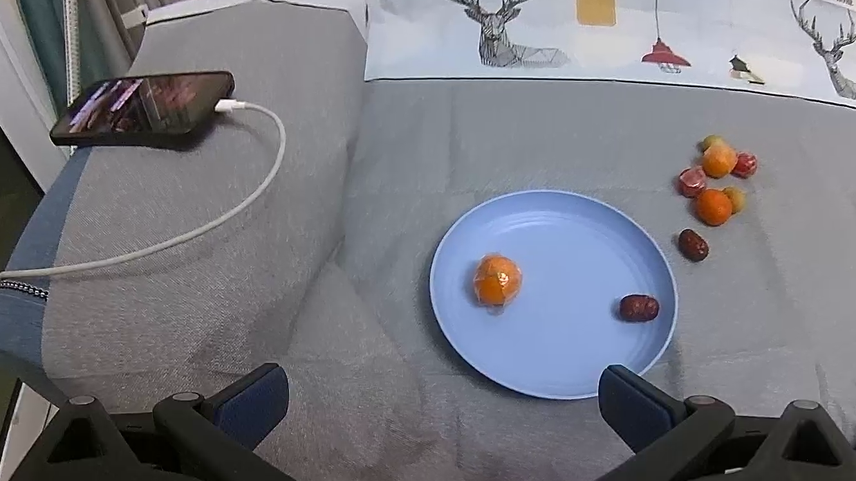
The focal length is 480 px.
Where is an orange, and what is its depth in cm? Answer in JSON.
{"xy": [497, 280], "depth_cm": 36.4}
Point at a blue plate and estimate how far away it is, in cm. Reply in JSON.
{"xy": [563, 370], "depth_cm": 34.4}
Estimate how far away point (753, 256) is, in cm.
40.5
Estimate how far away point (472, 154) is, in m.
0.503
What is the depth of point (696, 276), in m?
0.396
